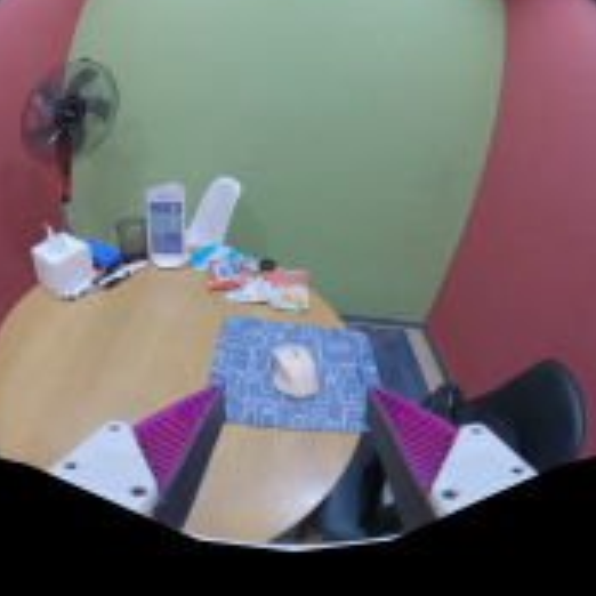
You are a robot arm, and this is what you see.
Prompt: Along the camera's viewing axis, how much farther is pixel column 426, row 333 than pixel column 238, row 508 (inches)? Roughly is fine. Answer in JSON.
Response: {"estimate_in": 62}

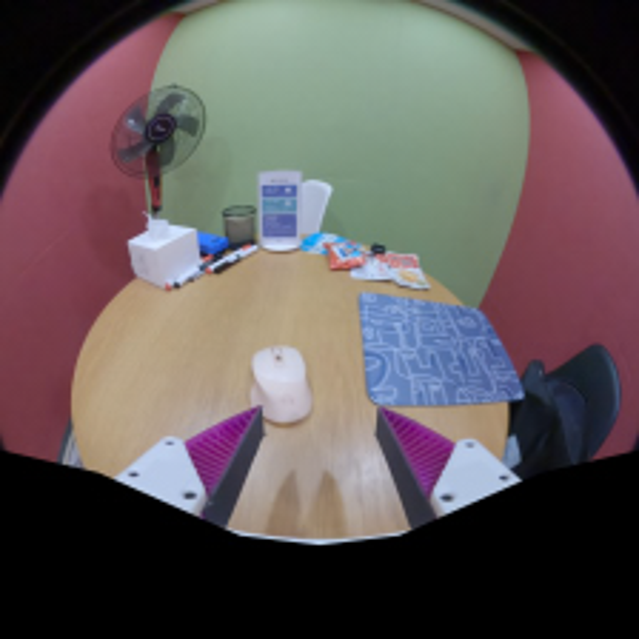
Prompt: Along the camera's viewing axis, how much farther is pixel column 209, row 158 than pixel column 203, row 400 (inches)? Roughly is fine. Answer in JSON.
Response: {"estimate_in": 32}

